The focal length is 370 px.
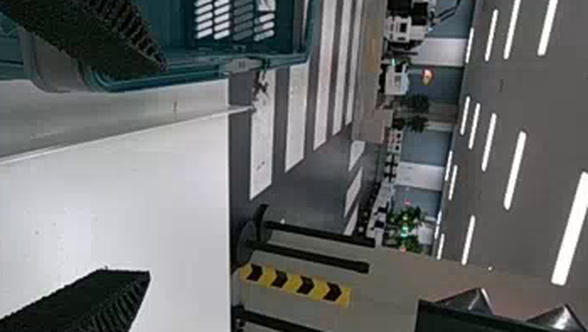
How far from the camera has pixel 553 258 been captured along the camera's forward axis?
416.1 centimetres

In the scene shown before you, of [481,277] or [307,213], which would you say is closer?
[481,277]

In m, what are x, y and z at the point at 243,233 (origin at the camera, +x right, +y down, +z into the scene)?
(-0.333, 0.444, 2.397)

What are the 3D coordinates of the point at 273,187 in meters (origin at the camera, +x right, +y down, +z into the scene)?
(-0.156, 0.169, 2.809)

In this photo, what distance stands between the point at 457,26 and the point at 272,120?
10.672 m

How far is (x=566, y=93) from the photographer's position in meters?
4.679

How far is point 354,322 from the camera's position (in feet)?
8.055

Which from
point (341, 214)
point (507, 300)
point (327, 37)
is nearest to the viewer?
point (507, 300)

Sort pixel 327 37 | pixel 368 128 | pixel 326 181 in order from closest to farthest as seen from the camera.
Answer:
pixel 327 37
pixel 326 181
pixel 368 128

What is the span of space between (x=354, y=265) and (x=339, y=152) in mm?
2602

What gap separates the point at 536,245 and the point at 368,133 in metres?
2.988

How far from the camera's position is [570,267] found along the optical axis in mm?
3809

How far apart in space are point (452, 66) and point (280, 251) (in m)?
10.685

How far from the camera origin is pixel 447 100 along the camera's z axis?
37.397ft

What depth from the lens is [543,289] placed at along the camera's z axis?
259.0 cm

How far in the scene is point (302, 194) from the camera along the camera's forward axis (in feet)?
11.577

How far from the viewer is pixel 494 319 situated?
1509mm

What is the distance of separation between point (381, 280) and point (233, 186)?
4.135 ft

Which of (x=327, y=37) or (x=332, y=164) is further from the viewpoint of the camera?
(x=332, y=164)

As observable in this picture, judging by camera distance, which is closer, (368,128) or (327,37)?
(327,37)

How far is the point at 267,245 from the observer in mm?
2524

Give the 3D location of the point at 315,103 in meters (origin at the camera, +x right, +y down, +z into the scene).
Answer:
(0.205, -0.589, 3.462)

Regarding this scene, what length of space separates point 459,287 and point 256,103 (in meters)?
1.876
